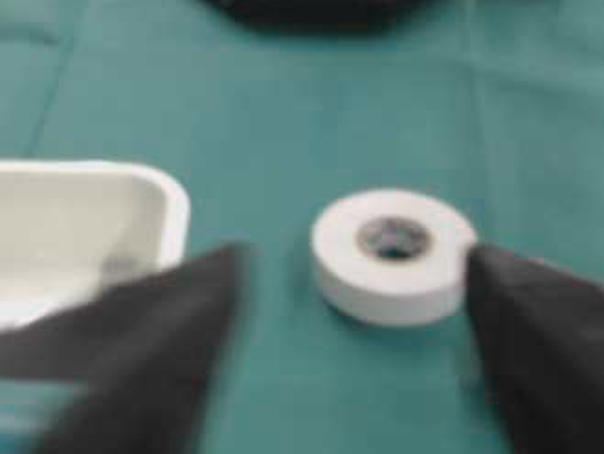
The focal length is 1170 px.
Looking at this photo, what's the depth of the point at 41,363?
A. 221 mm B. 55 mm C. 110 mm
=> C
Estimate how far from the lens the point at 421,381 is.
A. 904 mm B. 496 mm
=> B
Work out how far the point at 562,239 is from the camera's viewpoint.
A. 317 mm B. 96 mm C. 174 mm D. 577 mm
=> D
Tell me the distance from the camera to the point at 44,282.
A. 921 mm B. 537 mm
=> B
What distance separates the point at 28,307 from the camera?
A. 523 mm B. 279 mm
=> A
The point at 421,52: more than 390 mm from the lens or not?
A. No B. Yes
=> B
